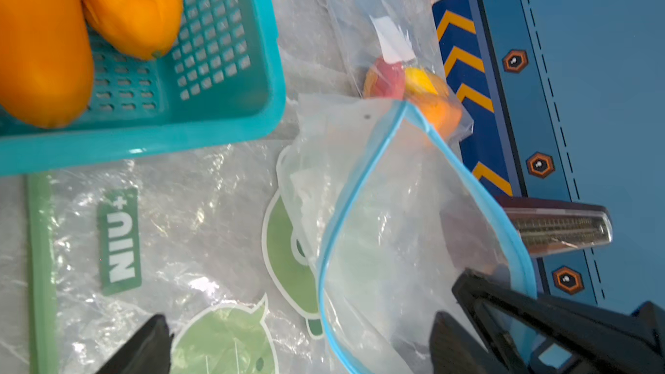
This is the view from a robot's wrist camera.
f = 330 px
Prompt: is the teal basket @ (204, 97) left of your jaws?
Response: Yep.

Prompt: If the robot picked up the teal basket @ (204, 97), would it need to carry it left or right to reach the green strip @ (45, 363)?
Response: Left.

Prompt: Is the teal basket @ (204, 97) located up or down from the green strip @ (45, 363), as seen in the picture?
Response: Up.

